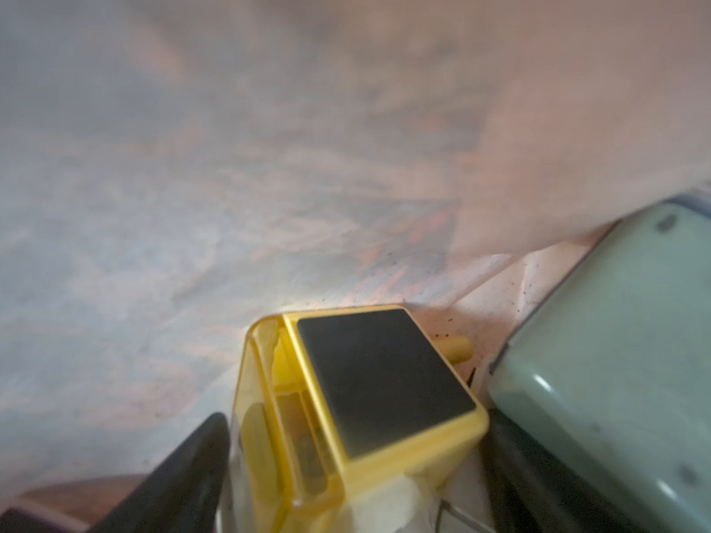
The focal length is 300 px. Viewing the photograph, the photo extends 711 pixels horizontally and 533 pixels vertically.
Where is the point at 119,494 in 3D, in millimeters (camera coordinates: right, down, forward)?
(-93, 83, 117)

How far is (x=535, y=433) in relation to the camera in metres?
0.089

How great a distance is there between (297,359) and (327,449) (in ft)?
0.072

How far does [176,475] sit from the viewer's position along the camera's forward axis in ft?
0.232

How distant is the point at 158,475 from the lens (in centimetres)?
7.0

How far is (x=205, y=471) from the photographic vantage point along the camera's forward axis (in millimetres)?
82

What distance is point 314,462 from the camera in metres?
0.072

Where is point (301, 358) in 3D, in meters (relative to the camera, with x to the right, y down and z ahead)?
(-0.015, 0.024, 0.083)

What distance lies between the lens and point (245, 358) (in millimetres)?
91

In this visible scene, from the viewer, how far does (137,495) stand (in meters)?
0.064

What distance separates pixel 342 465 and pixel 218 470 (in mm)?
46

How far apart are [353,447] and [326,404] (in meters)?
0.011

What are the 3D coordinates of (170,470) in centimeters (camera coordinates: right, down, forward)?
(-4.4, 4.5, 7.1)

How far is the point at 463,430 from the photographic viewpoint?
84 millimetres

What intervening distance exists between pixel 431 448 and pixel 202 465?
0.200 feet

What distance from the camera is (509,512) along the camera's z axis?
83mm
